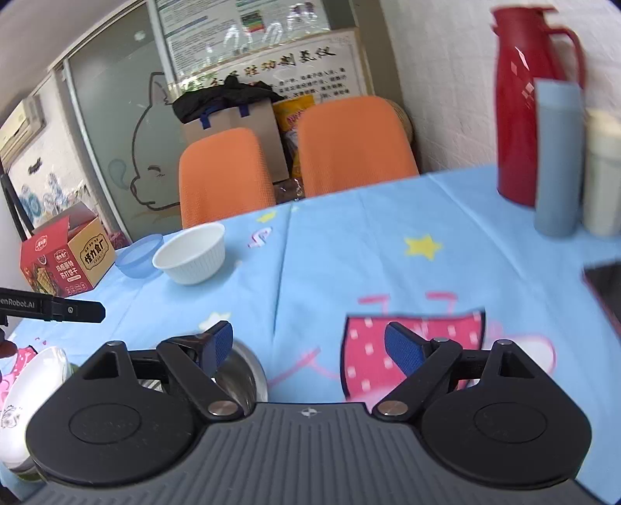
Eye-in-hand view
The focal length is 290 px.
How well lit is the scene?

Brightly and evenly lit

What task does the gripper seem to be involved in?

Handling bowls on a table

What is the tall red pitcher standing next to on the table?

The red pitcher is next to a blue-grey cylindrical bottle.

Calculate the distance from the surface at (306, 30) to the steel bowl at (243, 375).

54.3 inches

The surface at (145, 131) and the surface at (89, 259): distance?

47.2 inches

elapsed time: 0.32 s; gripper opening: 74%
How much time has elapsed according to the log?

0.32 s

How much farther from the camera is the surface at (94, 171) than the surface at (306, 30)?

15.6 inches

